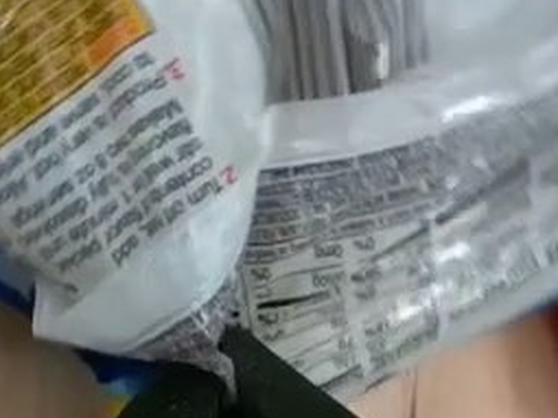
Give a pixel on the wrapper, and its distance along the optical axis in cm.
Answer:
[191, 335], 9.2 cm

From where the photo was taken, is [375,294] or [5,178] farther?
[375,294]

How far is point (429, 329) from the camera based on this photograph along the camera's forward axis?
122 millimetres

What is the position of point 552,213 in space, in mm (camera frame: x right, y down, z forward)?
(45, 1, 130)

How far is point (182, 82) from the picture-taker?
91 mm

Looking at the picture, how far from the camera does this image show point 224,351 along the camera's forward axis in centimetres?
9.6

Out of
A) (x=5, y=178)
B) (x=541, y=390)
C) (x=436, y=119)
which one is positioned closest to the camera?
(x=5, y=178)

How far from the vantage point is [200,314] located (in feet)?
0.302

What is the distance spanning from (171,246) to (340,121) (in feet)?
0.112

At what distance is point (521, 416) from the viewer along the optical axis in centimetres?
19.3

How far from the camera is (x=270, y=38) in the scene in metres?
0.100

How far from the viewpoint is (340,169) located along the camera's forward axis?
111mm

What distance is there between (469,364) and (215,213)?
0.111m

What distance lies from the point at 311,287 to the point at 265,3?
0.043 m

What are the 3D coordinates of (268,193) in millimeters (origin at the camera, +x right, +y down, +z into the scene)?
(-2, -2, 106)

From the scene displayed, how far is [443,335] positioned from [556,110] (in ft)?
0.136

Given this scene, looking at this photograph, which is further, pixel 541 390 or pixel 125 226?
pixel 541 390

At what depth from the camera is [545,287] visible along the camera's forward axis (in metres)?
0.132
